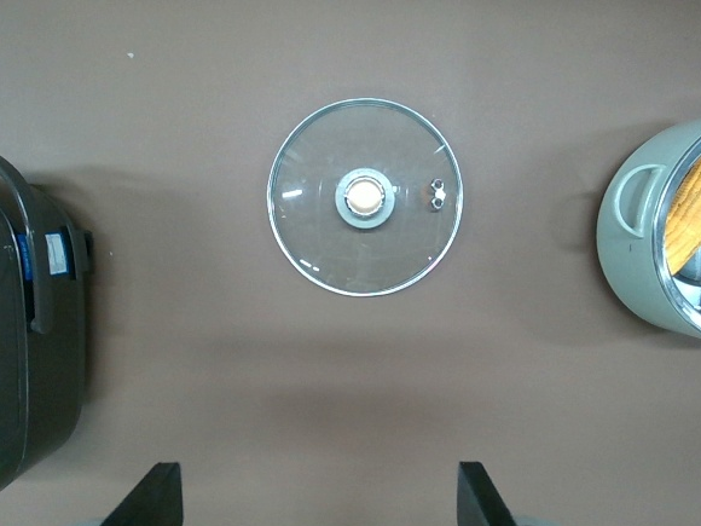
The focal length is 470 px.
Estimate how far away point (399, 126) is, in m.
0.564
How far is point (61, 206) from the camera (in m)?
0.593
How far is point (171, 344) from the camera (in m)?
0.613
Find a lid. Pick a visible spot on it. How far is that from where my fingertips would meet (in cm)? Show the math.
Where the fingertips would meet: pixel (321, 472), depth ≈ 16.4 cm
Lid: pixel (364, 200), depth ≈ 54.9 cm
Forward = object depth − fingertip depth = 54.9 − 16.4 = 38.5 cm
Right of the fingertips ≈ 2.6 cm
Down from the fingertips ≈ -17.4 cm
Distance = √(forward² + right² + down²) = √(38.5² + 2.6² + (-17.4)²) = 42.3 cm
